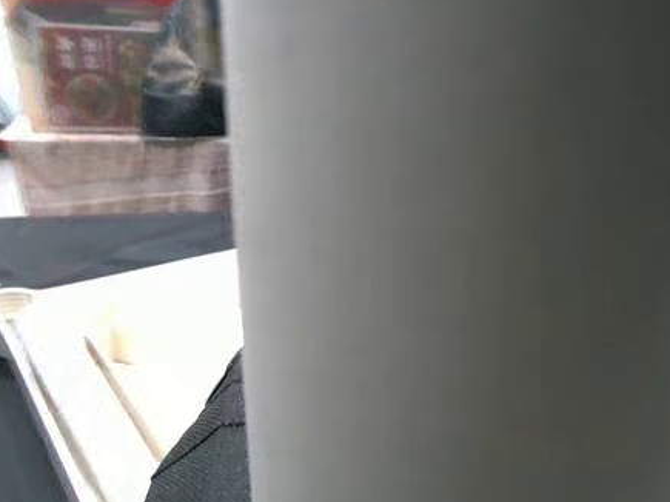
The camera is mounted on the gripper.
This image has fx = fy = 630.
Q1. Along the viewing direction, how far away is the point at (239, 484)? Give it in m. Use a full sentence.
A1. The point at (239, 484) sits 0.070 m from the camera.

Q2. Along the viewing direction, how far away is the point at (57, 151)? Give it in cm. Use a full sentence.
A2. The distance from the camera to the point at (57, 151) is 117.2 cm.

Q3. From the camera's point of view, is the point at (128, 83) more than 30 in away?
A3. yep

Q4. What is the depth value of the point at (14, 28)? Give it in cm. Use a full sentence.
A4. The range from the camera to the point at (14, 28) is 114.3 cm.

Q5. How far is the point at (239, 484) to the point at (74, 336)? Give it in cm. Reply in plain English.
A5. Straight-line distance, the point at (239, 484) to the point at (74, 336): 42.1 cm.

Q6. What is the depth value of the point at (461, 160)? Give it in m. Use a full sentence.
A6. The z-distance from the camera to the point at (461, 160) is 0.043 m.

